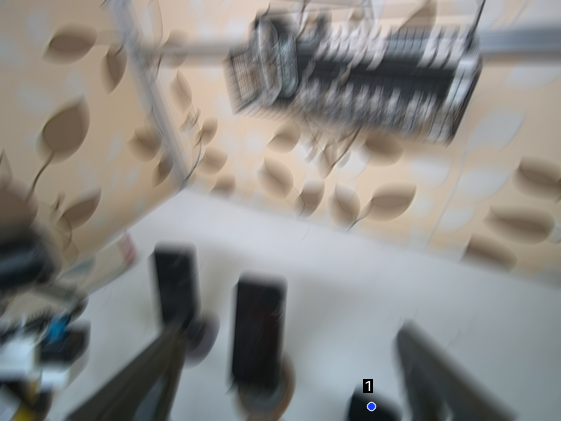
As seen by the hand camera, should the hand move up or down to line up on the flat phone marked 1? Down.
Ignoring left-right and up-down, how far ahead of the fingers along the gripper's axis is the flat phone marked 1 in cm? About 12.3cm.
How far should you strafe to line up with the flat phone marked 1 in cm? 12.6cm to the right.
